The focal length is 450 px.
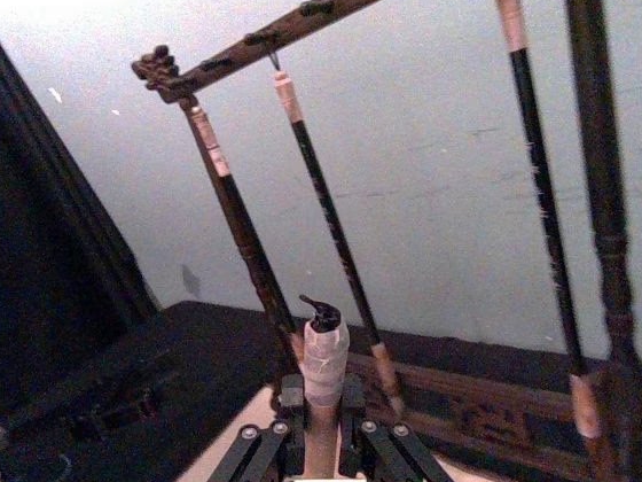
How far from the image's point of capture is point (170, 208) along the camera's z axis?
0.759 meters

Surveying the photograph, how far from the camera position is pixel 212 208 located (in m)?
0.679

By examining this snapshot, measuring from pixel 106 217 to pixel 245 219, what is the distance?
71.8 centimetres

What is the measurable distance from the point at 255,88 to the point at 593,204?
396 millimetres

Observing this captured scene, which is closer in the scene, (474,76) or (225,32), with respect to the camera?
(474,76)

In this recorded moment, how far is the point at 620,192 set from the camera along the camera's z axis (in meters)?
0.185

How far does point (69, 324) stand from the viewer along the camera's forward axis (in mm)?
901

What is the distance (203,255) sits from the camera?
77.0 cm

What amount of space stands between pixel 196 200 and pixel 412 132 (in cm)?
39.6

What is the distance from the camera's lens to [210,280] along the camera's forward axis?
0.802 meters

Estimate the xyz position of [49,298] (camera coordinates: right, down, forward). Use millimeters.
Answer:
(-546, 117, 878)

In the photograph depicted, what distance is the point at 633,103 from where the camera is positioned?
30.5cm

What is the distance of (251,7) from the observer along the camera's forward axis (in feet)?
1.477

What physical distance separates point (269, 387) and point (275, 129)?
0.983 feet

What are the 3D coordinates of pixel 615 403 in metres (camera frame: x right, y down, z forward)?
(0.142, 0.078, 0.222)

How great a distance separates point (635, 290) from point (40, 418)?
0.494 meters

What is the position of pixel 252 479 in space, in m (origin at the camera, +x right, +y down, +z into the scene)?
(-0.017, 0.060, 0.111)

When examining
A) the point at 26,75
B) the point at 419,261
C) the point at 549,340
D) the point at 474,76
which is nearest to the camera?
the point at 474,76

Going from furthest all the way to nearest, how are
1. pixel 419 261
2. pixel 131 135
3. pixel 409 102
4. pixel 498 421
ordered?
1. pixel 131 135
2. pixel 419 261
3. pixel 409 102
4. pixel 498 421

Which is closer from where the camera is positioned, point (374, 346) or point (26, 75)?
point (374, 346)

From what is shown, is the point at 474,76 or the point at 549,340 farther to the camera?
the point at 549,340

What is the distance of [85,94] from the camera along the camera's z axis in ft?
2.431

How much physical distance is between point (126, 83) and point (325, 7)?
0.541 meters
